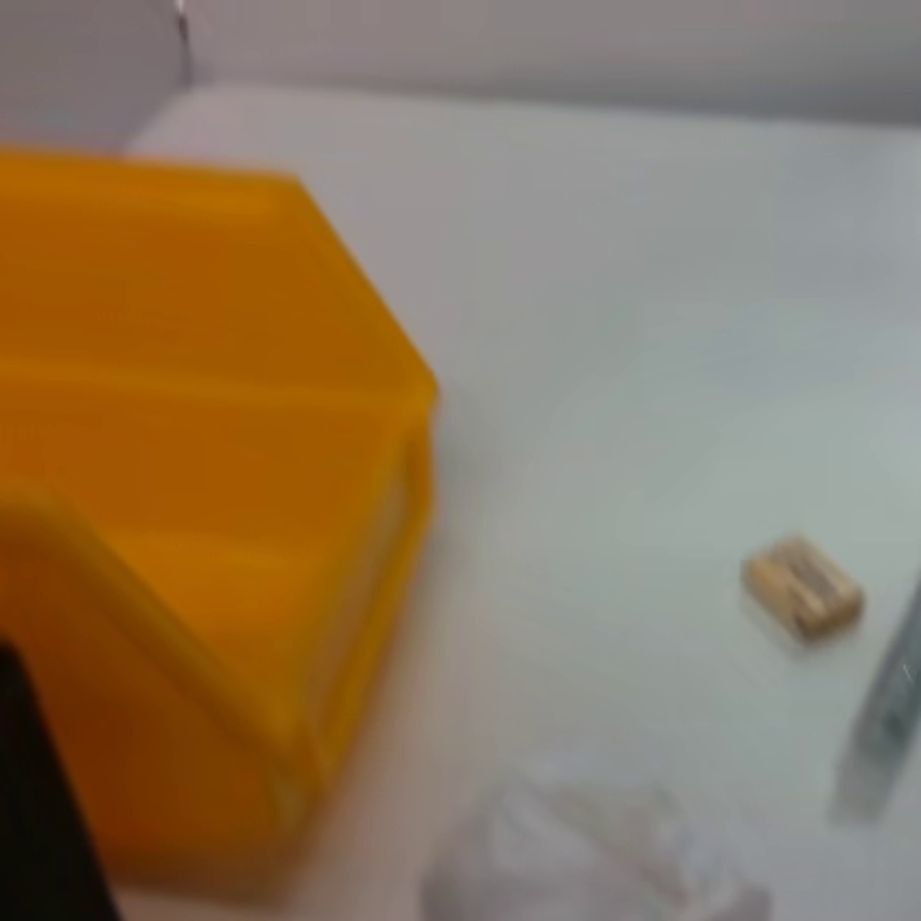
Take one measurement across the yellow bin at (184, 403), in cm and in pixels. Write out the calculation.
True size ≈ 17.7 cm
Edge pixels: (184, 169), (184, 860)
Size in pixels = 860 − 169 = 691 px
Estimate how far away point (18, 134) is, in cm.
55.9
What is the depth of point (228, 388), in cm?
38.1
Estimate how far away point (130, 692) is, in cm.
27.8
